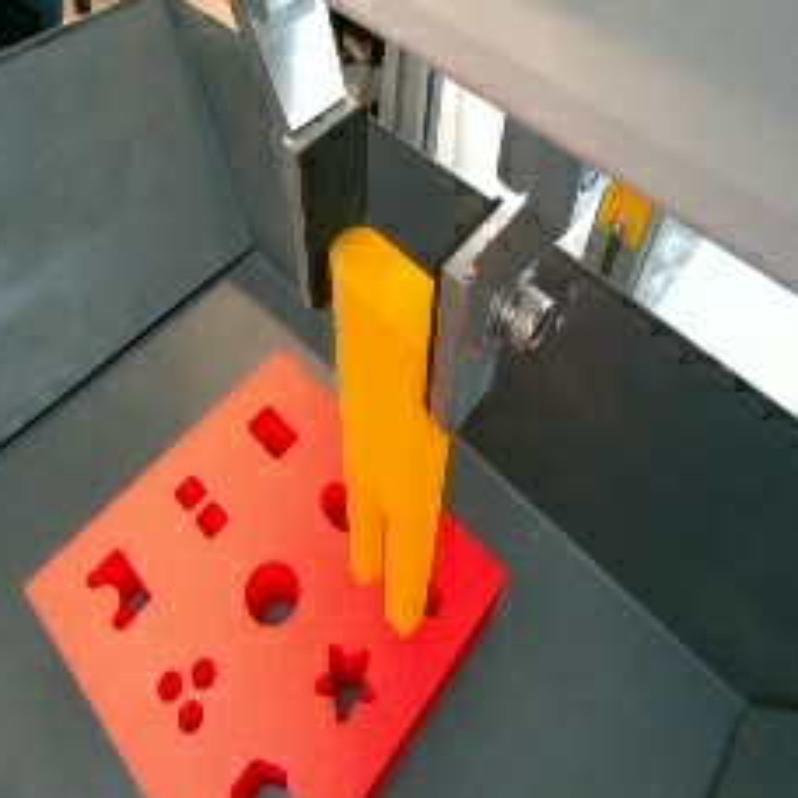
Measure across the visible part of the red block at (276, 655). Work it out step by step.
Physical span ≈ 22.8 cm
Edges: (118, 498), (386, 765)
Span in the image = √((386 − 118)² + (765 − 498)²) = 378 px
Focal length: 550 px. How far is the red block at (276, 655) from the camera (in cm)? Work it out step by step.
Depth = focal length × physical span ÷ span in the image = 550 × 22.8 ÷ 378 = 33.2 cm
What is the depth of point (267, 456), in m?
0.408
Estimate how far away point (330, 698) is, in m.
0.330
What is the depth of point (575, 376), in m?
0.383
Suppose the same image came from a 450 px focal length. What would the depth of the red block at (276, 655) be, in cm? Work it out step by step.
Depth = focal length × physical span ÷ span in the image = 450 × 22.8 ÷ 378 = 27.1 cm
